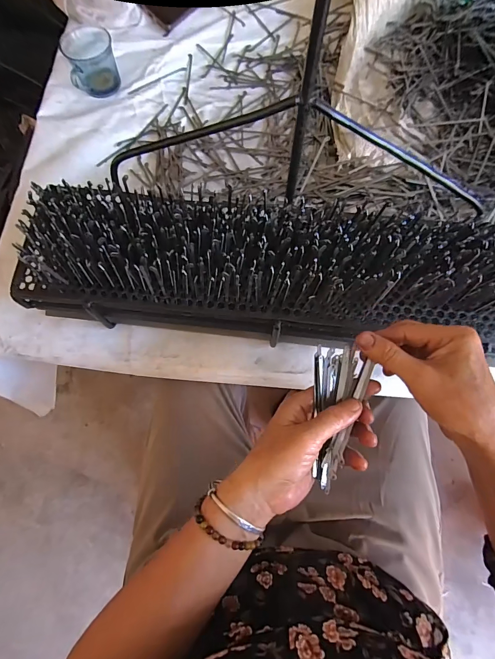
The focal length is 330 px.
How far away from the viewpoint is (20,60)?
0.888 metres

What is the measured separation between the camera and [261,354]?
42.1 cm

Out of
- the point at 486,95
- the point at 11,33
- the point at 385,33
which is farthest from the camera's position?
the point at 11,33

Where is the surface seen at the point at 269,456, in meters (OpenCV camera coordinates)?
(0.018, 0.101, 0.262)

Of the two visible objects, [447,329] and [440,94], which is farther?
[440,94]

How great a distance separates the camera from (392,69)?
546 millimetres

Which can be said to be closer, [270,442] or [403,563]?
[270,442]

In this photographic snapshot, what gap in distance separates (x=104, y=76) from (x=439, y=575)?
89.1 centimetres

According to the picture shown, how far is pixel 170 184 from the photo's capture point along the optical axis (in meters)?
0.503

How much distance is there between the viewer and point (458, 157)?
48.9 centimetres

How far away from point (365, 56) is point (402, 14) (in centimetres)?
10.9

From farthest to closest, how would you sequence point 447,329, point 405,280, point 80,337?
point 80,337, point 405,280, point 447,329

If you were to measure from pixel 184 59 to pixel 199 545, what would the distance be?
73.2 centimetres

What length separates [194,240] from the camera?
34.1cm

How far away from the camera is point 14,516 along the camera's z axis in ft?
2.979

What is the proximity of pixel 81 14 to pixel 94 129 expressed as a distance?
27.1 centimetres

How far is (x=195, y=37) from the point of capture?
0.594 metres

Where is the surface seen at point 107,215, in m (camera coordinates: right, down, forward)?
(-0.145, -0.118, 0.344)

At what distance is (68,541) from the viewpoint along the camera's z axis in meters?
0.887

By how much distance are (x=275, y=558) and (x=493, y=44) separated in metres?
0.780

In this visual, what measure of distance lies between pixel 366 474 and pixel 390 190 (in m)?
0.393

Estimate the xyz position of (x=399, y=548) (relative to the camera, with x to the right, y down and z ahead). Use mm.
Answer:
(176, 254, 382)

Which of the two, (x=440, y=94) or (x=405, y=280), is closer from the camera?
(x=405, y=280)
